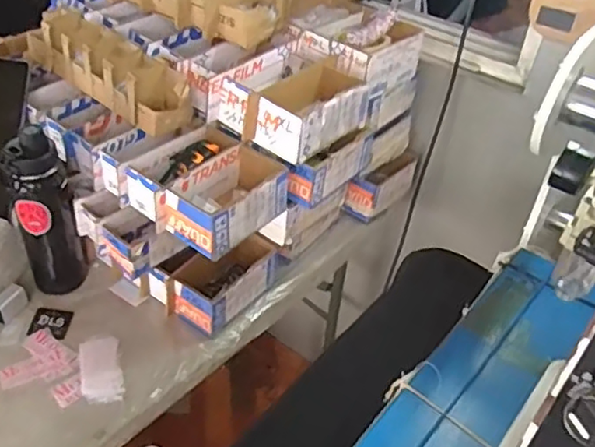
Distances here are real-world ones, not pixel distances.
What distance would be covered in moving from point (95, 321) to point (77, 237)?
13.5 cm

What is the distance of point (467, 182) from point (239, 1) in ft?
1.828

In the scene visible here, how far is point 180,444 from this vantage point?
1636 mm

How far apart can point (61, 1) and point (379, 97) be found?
0.575 m

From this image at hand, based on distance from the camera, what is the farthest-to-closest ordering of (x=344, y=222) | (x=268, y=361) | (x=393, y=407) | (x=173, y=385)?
(x=268, y=361) > (x=344, y=222) > (x=173, y=385) > (x=393, y=407)

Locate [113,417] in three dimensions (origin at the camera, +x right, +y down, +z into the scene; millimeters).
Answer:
(-244, 258, 808)

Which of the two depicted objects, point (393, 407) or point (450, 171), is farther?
point (450, 171)

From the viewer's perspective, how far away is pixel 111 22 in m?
1.013

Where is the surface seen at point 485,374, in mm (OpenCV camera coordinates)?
(202, 162, 662)

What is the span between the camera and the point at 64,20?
0.994 metres

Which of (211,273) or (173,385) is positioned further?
(211,273)

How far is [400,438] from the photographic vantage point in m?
0.602

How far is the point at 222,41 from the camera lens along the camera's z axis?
96.4 cm

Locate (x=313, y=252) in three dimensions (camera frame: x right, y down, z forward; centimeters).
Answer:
(2.8, 5.2, 109.8)

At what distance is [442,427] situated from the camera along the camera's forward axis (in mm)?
614

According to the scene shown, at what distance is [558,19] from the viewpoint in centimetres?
92.9

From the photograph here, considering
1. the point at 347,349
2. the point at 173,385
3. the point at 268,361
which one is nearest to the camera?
the point at 347,349

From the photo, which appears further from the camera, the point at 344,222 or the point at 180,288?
the point at 344,222

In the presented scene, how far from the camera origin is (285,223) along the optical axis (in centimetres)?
94.5

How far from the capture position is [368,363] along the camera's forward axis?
76.6 cm

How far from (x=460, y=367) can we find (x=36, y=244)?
66.4cm

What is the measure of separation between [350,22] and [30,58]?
56.5 cm

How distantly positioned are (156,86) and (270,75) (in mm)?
178
